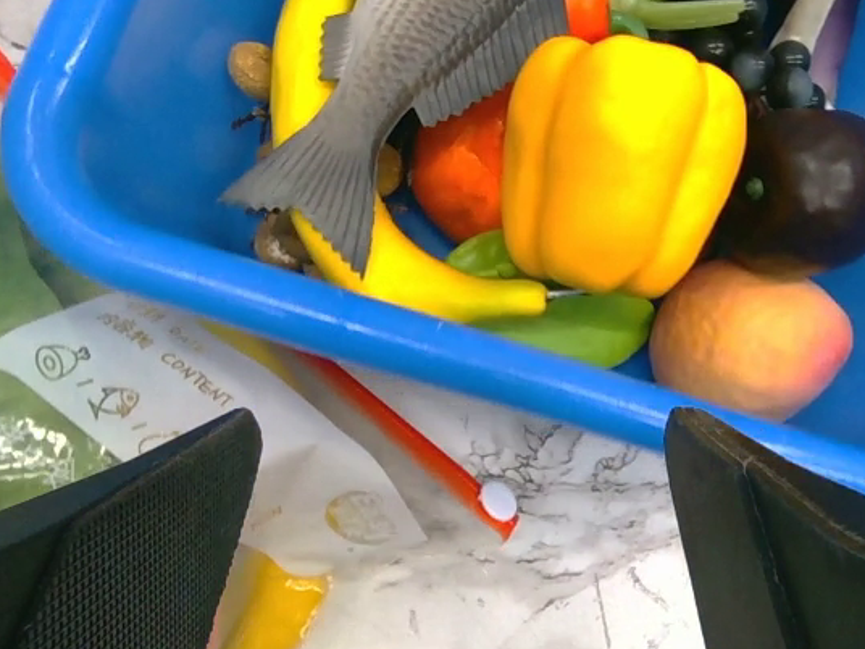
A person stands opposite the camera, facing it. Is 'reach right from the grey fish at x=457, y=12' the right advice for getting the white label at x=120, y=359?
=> yes
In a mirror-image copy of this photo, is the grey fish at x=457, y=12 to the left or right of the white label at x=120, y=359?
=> left
